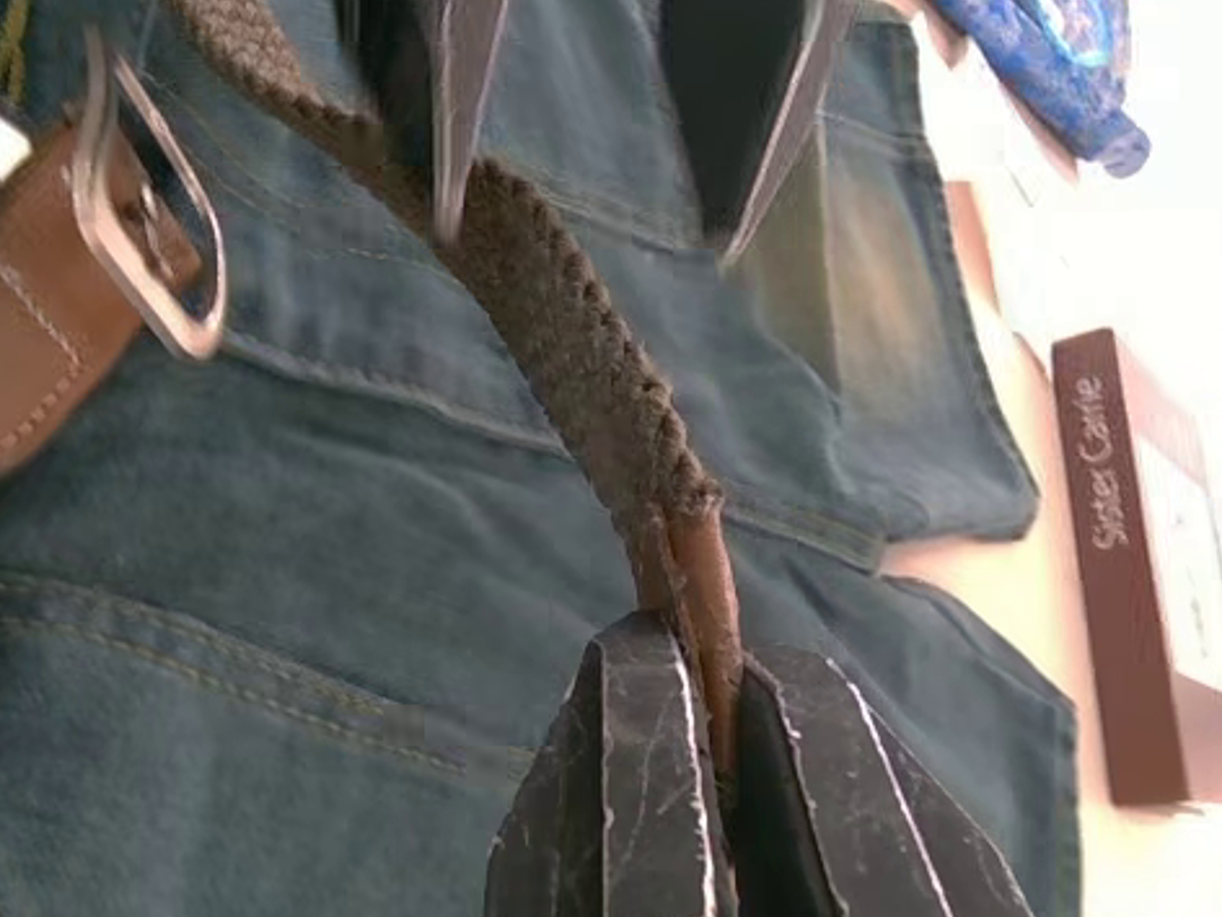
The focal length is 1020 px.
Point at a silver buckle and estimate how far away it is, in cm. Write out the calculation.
Location: (141, 278)
Endpoints: (84, 104), (216, 348)
Size in the image = sqrt((216 - 84)^2 + (348 - 104)^2) = 277 px
Actual size ≈ 4.1 cm
Distance from the camera = focal length * actual size / size in the image = 1020 * 4.1 / 277 = 15.1 cm
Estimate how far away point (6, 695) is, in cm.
14.4
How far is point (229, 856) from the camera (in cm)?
17.1
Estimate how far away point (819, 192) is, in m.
0.365
